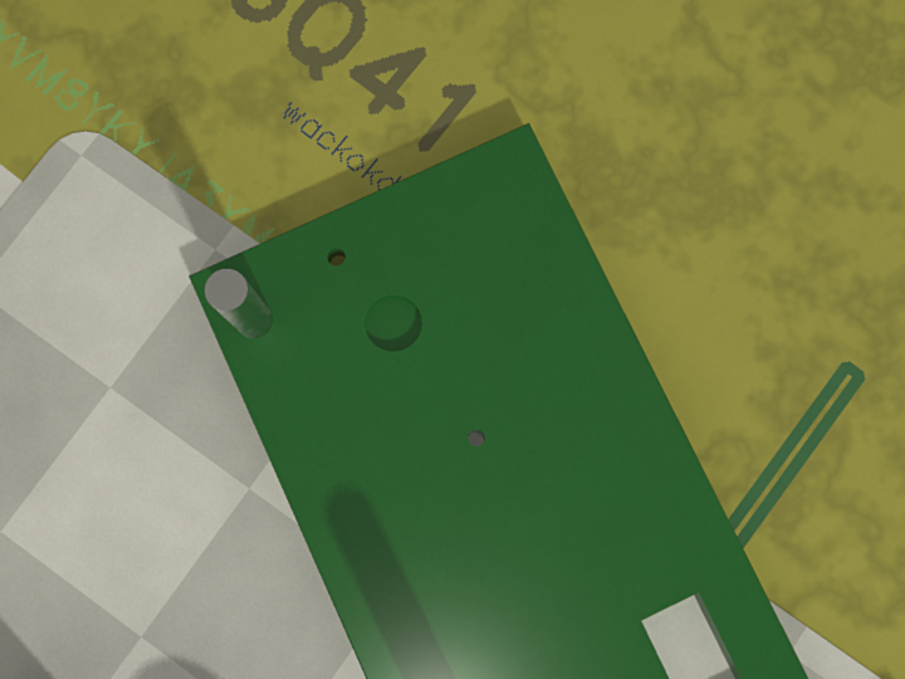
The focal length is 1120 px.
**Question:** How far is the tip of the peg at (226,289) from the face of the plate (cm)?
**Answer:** 4.5

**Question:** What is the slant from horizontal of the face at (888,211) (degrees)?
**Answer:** 0

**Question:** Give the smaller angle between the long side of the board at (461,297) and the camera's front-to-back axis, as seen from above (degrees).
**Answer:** 27

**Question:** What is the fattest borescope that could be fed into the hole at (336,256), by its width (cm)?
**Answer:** 0.6

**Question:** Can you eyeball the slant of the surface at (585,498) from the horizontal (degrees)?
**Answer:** 0

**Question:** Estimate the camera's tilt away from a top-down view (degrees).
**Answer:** 9

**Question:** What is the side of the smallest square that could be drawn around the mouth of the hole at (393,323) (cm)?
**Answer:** 1.8

